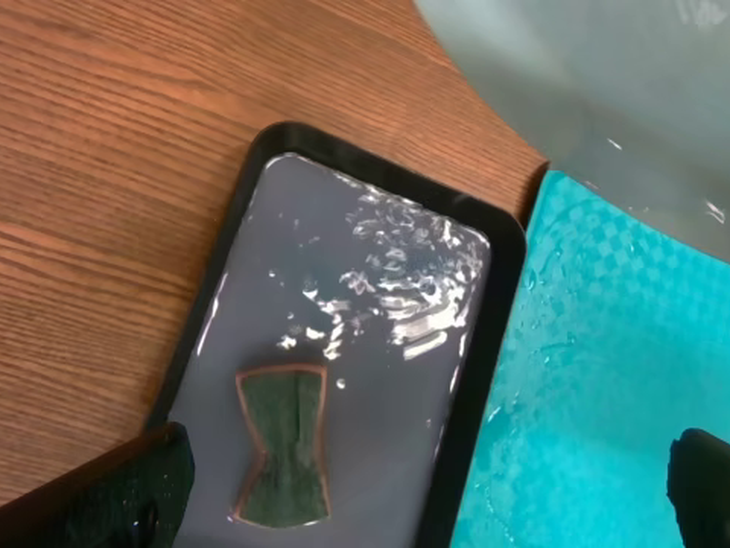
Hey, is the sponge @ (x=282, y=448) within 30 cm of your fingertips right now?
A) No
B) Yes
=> B)
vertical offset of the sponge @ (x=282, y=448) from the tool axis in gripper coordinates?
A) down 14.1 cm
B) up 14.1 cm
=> A)
